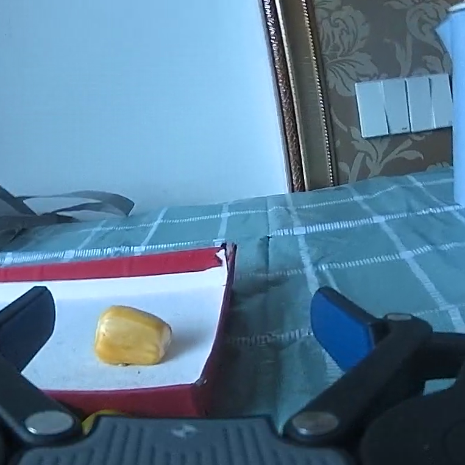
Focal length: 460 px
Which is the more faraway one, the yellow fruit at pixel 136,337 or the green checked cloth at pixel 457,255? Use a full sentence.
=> As for the yellow fruit at pixel 136,337 and the green checked cloth at pixel 457,255, the farther away is the green checked cloth.
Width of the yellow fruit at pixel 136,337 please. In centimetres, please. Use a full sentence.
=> The yellow fruit at pixel 136,337 measures 4.8 centimetres across.
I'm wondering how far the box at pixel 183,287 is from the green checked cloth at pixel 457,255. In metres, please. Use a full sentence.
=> The direct distance between the green checked cloth at pixel 457,255 and the box at pixel 183,287 works out to 0.242 metres.
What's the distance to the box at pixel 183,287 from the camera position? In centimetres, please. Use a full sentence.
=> The box at pixel 183,287 sits 37.6 centimetres from the camera.
